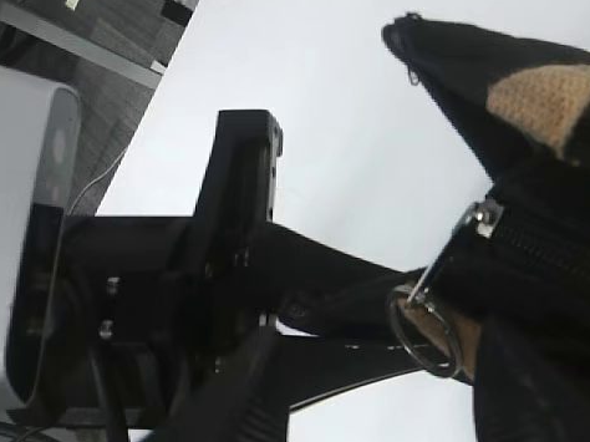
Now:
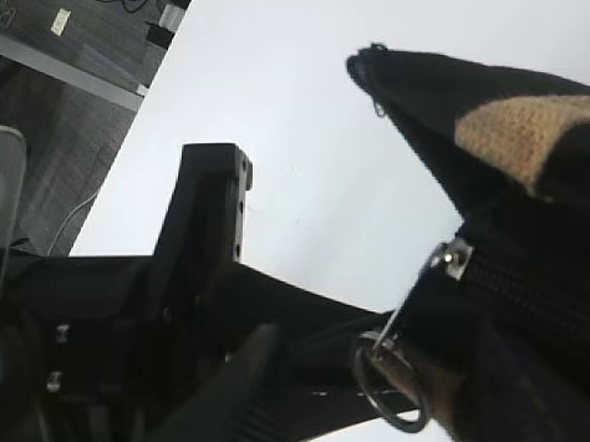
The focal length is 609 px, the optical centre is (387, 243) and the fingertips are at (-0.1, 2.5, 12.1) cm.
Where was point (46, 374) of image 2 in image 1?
[98, 322]
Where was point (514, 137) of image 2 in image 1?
[545, 103]
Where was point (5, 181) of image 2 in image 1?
[65, 137]
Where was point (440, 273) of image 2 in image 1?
[471, 231]
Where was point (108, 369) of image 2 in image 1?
[158, 322]
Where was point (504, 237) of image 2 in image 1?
[533, 197]
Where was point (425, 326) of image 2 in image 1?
[454, 280]
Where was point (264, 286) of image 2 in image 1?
[297, 246]
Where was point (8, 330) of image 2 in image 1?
[61, 282]
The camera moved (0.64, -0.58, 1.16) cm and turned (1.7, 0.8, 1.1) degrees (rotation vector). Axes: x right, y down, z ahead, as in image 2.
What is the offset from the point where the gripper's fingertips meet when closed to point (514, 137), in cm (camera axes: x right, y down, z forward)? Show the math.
Same point in image 1: (545, 103)
Lens distortion: small
Corrected for the turn = (545, 103) rotated by (-1.7, -0.8, -1.1) degrees = (532, 119)
Disparity in x = 532 − 514 = 18 px
Pixels from centre = 532 − 387 = 145 px
Depth = (focal length × move right − pixels from centre × move ahead) / disparity = (609 × 0.64 − 145 × 1.16) / 18 = (389.76 − 168.2) / 18 = 221.56 / 18 = 12.3 cm
Right of the camera = (x − centre x) × depth / focal length = (514 − 387) × 12.3 / 609 = 2.6 cm
Down from the camera = (y − centre y) × depth / focal length = (137 − 243) × 12.3 / 609 = -2.1 cm
From the fingertips = (right, down, depth) − fingertips = (2.6, -2.1, 12.3) − (-0.1, 2.5, 12.1) = (2.7, -4.6, 0.2) cm
Between the fingers? no
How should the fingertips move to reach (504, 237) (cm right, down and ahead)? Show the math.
Same point in image 1: (533, 197)
Lens distortion: small
Corrected for the turn = (533, 197) rotated by (-1.7, -0.8, -1.1) degrees = (523, 213)
Disparity in y = 213 − 237 = -24 px
Pixels from centre = 213 − 243 = -30 px
Depth = (focal length × move down − pixels from centre × move ahead) / disparity = (609 × (-0.58) − (-30) × 1.16) / (-24) = (-353.22 − (-34.8)) / (-24) = -318.42 / (-24) = 13.3 cm
Right of the camera = (x − centre x) × depth / focal length = (504 − 387) × 13.3 / 609 = 2.6 cm
Down from the camera = (y − centre y) × depth / focal length = (237 − 243) × 13.3 / 609 = -0.1 cm
From the fingertips = (right, down, depth) − fingertips = (2.6, -0.1, 13.3) − (-0.1, 2.5, 12.1) = (2.7, -2.6, 1.2) cm
Between the fingers? no
